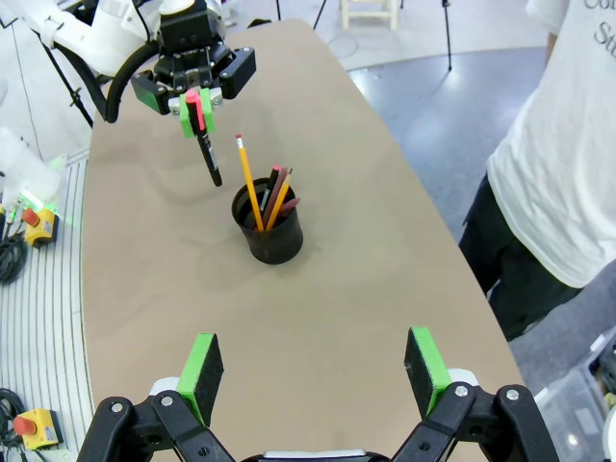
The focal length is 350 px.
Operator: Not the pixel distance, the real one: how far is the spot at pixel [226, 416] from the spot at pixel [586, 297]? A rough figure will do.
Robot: 175 centimeters or so.
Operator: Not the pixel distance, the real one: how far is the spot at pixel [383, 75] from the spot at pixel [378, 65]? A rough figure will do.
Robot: 12 centimeters or so.
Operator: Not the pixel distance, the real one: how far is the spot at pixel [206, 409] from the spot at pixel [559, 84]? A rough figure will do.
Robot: 59 centimeters or so.
